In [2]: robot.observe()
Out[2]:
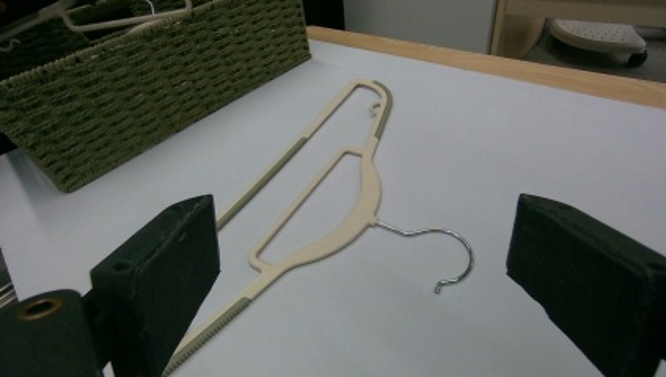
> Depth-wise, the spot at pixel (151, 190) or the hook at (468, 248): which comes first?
Looks like the hook at (468, 248).
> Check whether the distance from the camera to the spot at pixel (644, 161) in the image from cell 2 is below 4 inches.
no
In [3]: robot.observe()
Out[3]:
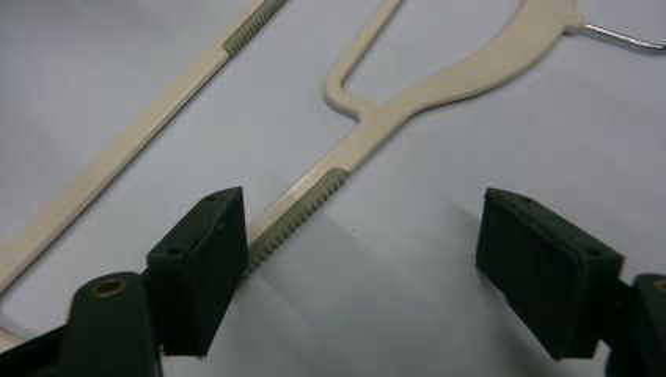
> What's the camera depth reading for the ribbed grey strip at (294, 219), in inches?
I'd say 4.3 inches.
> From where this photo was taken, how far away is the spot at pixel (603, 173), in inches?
I'd estimate 4.3 inches.
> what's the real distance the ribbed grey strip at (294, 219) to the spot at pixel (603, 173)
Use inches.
About 4.0 inches apart.
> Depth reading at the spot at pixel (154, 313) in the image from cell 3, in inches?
The spot at pixel (154, 313) in the image from cell 3 sits about 2.5 inches away.
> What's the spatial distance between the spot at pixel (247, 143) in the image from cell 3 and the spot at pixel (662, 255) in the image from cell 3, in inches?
Just about 5.3 inches.
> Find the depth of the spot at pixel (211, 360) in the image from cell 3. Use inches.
Roughly 3.8 inches.
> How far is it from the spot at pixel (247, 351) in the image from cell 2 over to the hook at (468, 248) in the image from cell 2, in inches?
My estimate is 6.4 inches.
